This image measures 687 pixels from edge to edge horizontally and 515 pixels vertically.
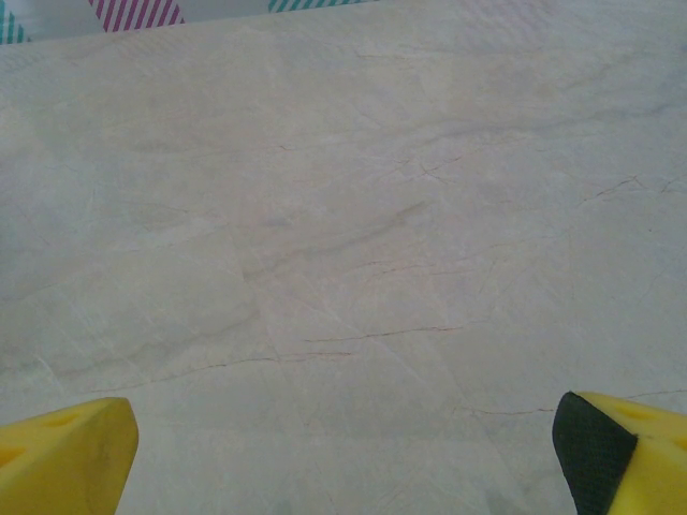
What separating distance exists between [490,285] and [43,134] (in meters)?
0.326

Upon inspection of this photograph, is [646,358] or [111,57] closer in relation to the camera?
[646,358]

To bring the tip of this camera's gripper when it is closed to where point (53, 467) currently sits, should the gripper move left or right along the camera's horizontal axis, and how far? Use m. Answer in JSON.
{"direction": "left", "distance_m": 0.049}

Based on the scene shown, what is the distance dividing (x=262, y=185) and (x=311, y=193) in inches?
1.20

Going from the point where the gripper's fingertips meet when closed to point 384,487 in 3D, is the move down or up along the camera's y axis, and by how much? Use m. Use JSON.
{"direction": "down", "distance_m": 0.040}

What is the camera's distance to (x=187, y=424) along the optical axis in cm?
16.1

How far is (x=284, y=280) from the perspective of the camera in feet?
0.641

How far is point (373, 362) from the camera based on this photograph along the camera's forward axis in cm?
16.5

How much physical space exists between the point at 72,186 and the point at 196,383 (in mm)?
173

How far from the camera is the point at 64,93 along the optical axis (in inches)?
13.43

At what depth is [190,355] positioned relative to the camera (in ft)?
0.586

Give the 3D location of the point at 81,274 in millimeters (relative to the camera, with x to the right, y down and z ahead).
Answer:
(-133, 8, 216)

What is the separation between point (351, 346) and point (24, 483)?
12.0cm

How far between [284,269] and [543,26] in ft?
0.862

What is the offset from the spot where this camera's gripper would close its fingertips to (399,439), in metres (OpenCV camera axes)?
(0.020, 0.028, 0.054)

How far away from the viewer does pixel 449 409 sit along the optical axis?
15.0 centimetres

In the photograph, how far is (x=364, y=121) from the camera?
0.853 ft

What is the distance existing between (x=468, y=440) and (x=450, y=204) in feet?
0.365

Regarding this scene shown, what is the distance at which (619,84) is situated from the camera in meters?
0.247

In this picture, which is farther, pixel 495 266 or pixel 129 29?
pixel 129 29

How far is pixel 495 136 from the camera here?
0.234 m

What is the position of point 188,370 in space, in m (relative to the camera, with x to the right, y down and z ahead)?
(-0.062, 0.046, 0.174)

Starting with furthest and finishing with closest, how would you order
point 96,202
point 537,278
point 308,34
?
1. point 308,34
2. point 96,202
3. point 537,278

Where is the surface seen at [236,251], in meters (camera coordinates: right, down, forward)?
(-0.051, -0.004, 0.210)

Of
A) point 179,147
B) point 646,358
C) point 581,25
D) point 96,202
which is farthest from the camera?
point 581,25

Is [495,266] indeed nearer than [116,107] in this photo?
Yes

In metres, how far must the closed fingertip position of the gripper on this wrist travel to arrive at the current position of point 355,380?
0.070
